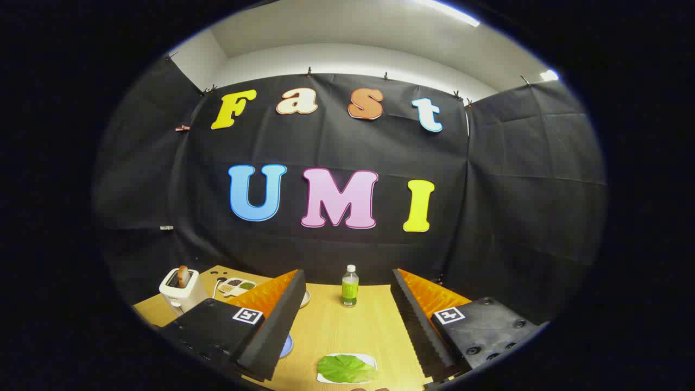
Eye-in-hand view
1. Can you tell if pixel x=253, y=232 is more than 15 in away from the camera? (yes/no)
Yes.
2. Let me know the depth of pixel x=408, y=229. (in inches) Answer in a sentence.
From the look of it, pixel x=408, y=229 is 34.9 in from the camera.
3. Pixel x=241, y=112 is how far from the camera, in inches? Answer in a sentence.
The distance between the camera and pixel x=241, y=112 comes out to 30.6 in.
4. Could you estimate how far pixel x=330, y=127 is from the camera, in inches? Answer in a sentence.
From the lens, pixel x=330, y=127 is about 32.5 in away.
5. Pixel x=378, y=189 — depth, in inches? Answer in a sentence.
The camera is separated from pixel x=378, y=189 by 33.6 in.
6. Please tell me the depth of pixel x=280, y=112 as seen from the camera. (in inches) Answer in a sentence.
The range from the camera to pixel x=280, y=112 is 31.6 in.
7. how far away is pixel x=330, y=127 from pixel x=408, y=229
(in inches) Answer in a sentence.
Measured point to point, pixel x=408, y=229 and pixel x=330, y=127 are 28.4 in apart.
